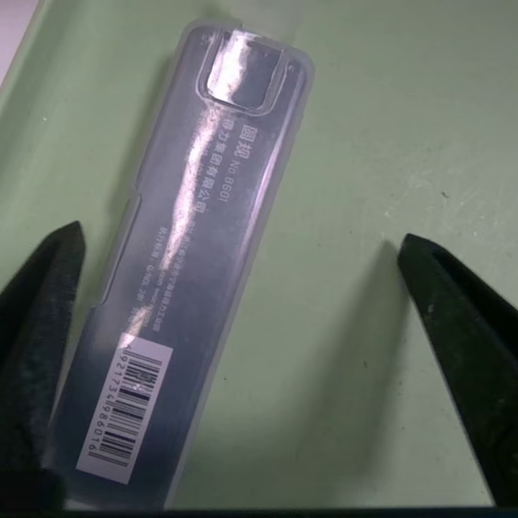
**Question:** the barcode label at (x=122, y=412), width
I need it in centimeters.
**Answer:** The barcode label at (x=122, y=412): about 1.3 centimeters.

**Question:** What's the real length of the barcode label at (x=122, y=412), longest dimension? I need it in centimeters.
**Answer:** It's 3.4 centimeters long.

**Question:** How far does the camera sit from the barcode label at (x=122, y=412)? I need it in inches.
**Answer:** 4.4 inches.

